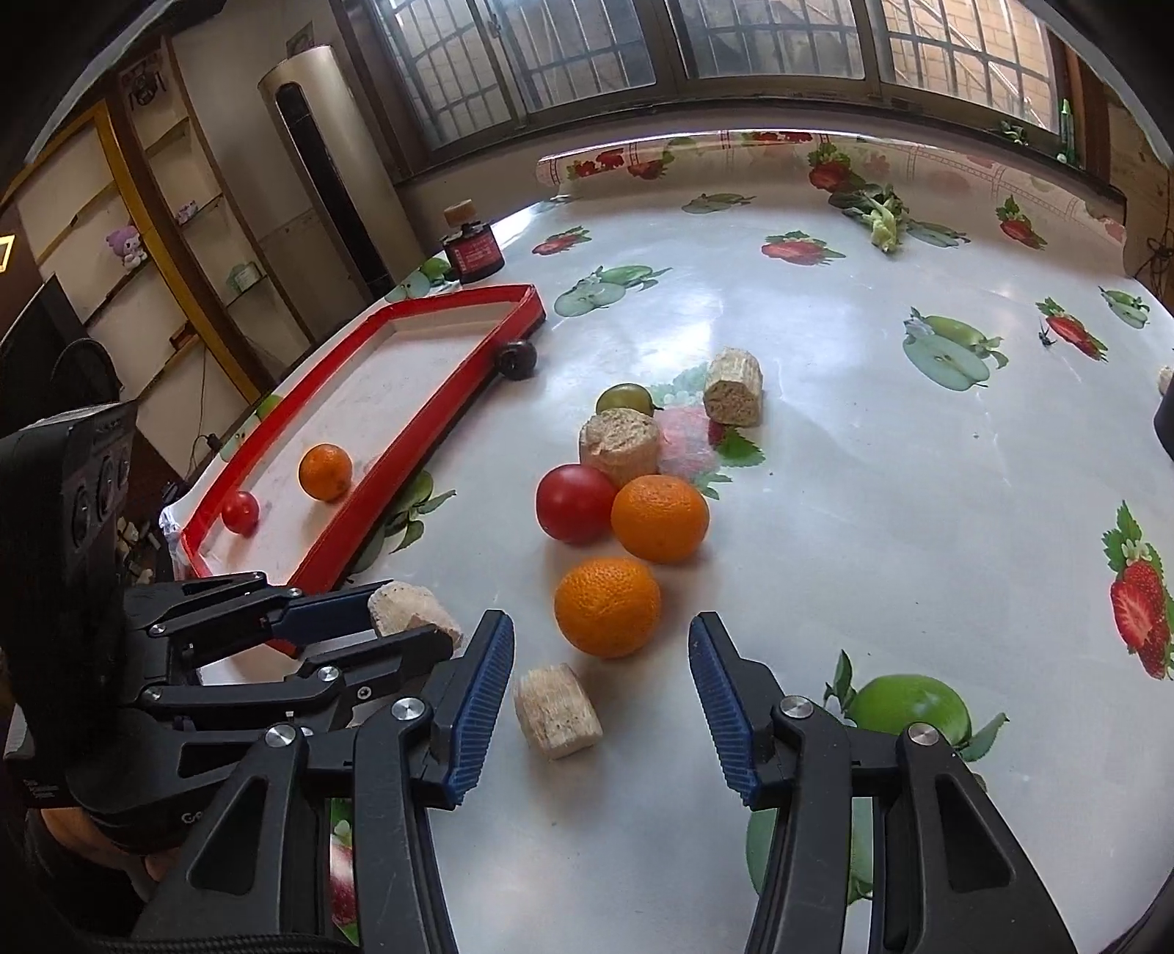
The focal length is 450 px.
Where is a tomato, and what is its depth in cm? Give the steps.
Location: (572, 501)
Endpoints: (566, 542), (581, 464)
Span in the image = sqrt((581 - 566)**2 + (542 - 464)**2) = 79 px
Real span ~ 3.2 cm
Depth = focal length * real span / span in the image = 450 * 3.2 / 79 = 18.2 cm
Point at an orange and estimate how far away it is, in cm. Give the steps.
Location: (609, 601)
Endpoints: (554, 607), (660, 607)
Span in the image = 660 - 554 = 106 px
Real span ~ 3.4 cm
Depth = focal length * real span / span in the image = 450 * 3.4 / 106 = 14.4 cm
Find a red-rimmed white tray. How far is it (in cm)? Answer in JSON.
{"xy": [393, 385], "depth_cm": 32.7}
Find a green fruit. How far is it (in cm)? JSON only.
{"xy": [890, 704], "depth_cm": 11.7}
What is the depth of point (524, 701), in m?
0.132
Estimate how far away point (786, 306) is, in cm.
26.6
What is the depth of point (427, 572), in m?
0.203
